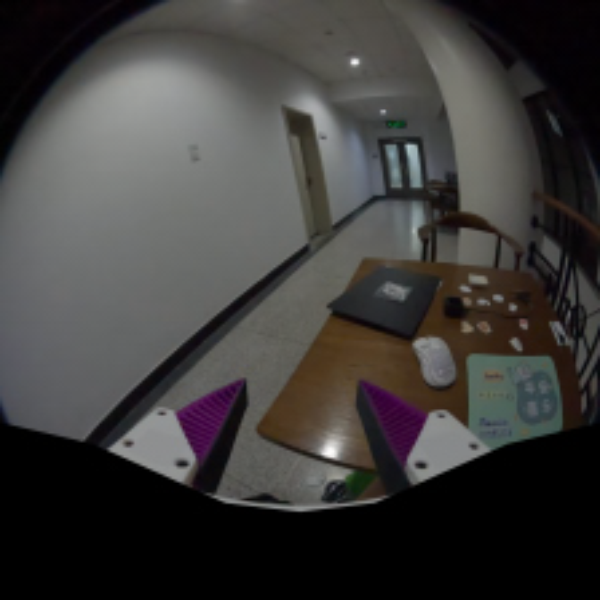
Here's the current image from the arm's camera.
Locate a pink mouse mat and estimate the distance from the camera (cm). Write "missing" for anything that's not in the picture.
missing
Say how far the spot at pixel 395,140 is from the spot at pixel 178,242.
669 centimetres
Give a pixel on a long corridor, and its distance along the optical axis in cm. Write "missing" for anything that's not in the picture.
365,226, 418 centimetres
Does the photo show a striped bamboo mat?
no
Give a pixel on a white mouse, and its distance along the optical axis in cm. Write "missing" for anything that's not in the picture.
435,360, 36 centimetres
If you measured straight from the spot at pixel 258,274 to the dark laptop located at 389,295 with a ruler, what would you get? Write "missing" for anything that's not in the picture.
Around 198 centimetres.
